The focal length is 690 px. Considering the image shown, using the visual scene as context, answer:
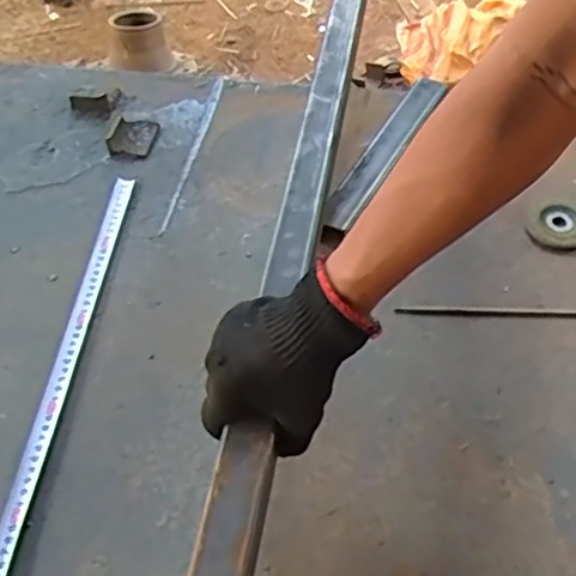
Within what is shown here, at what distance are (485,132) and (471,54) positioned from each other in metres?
1.537

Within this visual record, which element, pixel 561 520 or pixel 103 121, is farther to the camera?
pixel 103 121

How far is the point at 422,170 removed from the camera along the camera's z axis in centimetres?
44.2

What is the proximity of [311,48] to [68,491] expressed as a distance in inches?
73.85

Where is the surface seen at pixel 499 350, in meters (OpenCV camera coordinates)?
(0.200, 0.059, 0.652)

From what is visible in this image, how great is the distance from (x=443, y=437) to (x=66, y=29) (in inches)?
76.31

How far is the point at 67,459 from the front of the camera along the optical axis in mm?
593

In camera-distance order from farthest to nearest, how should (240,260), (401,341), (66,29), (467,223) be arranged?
1. (66,29)
2. (240,260)
3. (401,341)
4. (467,223)

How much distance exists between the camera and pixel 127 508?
22.48 inches

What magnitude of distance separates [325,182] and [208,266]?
15.3 cm

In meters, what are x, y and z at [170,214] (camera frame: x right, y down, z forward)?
(-0.132, -0.082, 0.772)

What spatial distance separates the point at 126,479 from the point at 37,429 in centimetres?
9.9

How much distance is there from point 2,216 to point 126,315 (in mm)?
207

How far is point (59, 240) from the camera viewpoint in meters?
0.743

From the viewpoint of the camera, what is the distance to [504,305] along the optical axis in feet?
2.242

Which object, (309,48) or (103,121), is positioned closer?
(103,121)

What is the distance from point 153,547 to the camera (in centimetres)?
55.5

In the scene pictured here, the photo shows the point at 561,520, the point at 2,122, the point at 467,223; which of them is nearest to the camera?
the point at 467,223

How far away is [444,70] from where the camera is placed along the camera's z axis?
181.5 cm

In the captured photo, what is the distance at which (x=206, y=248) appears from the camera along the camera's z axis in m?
0.740

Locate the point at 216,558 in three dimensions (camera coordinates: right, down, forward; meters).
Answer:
(-0.047, 0.176, 0.454)

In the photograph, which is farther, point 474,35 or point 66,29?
point 66,29

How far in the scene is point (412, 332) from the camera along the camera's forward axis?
0.667 m
